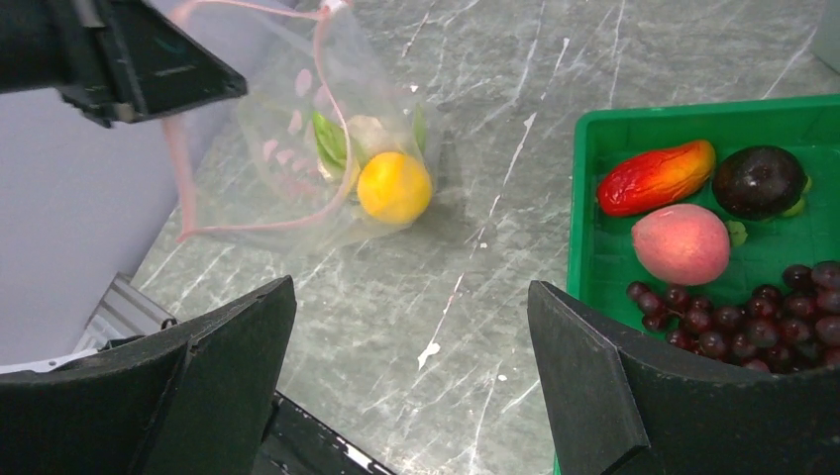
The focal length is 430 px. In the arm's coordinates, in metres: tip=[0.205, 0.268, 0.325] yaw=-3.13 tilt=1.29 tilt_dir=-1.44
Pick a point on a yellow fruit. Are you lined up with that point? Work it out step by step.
Yellow fruit: at (394, 180)
Where the gripper would land if lowered vertically: (545, 369)
Error right in the picture ~ -0.110 m
Error up in the picture ~ 0.172 m
Picture right, in the arm's axes = (cos(yaw), sin(yaw)) = (cos(-3.13), sin(-3.13)) = (-1.000, -0.012)
Picture up, in the arm's axes = (-sin(yaw), cos(yaw)) = (0.012, -1.000)
Move = error right * picture right + error up * picture up = -0.110 * (-1.000, -0.012) + 0.172 * (0.012, -1.000) = (0.112, -0.171) m
Target = tip + move = (0.205, 0.268) + (0.112, -0.171) = (0.317, 0.097) m
Length of the move = sqrt(0.112**2 + (-0.171)**2) = 0.204 m
Lined up (within 0.02 m)? 0.204 >= 0.02, so no
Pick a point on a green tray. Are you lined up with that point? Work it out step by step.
Green tray: at (794, 124)
Where the gripper would land if lowered vertically: (545, 369)
Error right in the picture ~ 0.243 m
Error up in the picture ~ 0.195 m
Picture right, in the arm's axes = (cos(yaw), sin(yaw)) = (cos(-3.13), sin(-3.13)) = (-1.000, -0.012)
Picture up, in the arm's axes = (-sin(yaw), cos(yaw)) = (0.012, -1.000)
Move = error right * picture right + error up * picture up = 0.243 * (-1.000, -0.012) + 0.195 * (0.012, -1.000) = (-0.241, -0.198) m
Target = tip + move = (0.205, 0.268) + (-0.241, -0.198) = (-0.036, 0.070) m
Length of the move = sqrt((-0.241)**2 + (-0.198)**2) = 0.312 m
Lined up (within 0.02 m)? 0.312 >= 0.02, so no
